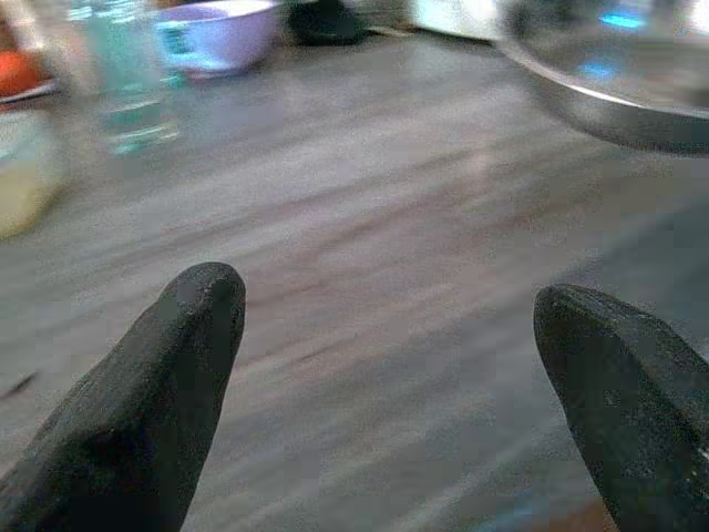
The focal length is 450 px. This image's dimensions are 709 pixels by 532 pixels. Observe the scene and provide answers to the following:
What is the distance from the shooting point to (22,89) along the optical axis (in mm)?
466

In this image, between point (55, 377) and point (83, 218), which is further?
point (83, 218)

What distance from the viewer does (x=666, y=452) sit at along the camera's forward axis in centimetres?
6.2

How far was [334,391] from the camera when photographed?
0.496 ft

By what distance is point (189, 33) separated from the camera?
44.3 cm

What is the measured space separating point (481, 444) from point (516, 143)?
221 mm

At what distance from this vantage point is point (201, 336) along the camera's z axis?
0.247ft

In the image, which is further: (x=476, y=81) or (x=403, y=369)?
(x=476, y=81)

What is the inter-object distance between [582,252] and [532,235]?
0.023 metres

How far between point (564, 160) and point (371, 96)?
7.35 inches

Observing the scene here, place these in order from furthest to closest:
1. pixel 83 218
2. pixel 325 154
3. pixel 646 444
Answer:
pixel 325 154 > pixel 83 218 > pixel 646 444

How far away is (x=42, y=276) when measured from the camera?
0.216m

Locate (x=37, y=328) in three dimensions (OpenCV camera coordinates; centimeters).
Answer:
(-13.4, 2.7, 18.8)

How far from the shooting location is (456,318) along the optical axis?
0.569ft

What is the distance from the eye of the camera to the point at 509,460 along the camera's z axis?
5.06 inches

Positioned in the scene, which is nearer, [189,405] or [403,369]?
[189,405]

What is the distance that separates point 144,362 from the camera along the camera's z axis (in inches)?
2.53

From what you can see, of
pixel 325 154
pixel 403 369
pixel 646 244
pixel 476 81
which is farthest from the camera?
pixel 476 81

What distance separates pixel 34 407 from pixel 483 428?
0.152m

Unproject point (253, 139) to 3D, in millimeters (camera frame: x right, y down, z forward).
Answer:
(-78, -93, 338)

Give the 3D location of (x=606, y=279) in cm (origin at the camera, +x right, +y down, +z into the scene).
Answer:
(10.2, 0.7, 18.4)

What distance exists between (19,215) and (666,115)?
308 millimetres

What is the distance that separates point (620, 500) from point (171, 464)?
69mm
